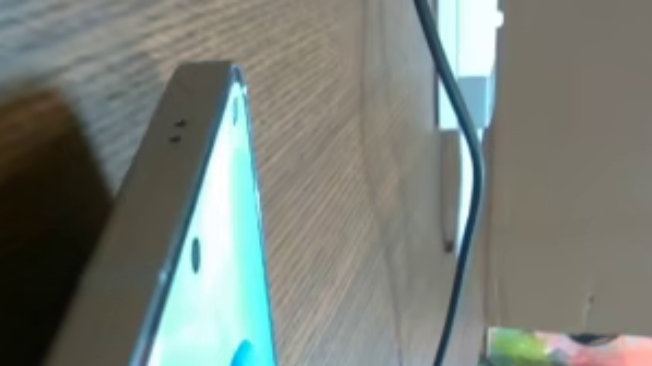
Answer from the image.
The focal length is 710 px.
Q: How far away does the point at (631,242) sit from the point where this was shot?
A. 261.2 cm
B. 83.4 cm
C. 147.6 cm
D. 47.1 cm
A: B.
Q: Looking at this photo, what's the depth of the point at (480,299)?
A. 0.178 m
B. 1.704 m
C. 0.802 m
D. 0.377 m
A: C.
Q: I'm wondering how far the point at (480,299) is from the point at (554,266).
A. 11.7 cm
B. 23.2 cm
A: A.
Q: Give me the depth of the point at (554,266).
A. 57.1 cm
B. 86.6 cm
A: B.
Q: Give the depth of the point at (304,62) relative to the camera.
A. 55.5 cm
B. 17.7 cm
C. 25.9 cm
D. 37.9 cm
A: B.
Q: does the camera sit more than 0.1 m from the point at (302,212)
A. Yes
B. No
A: A.
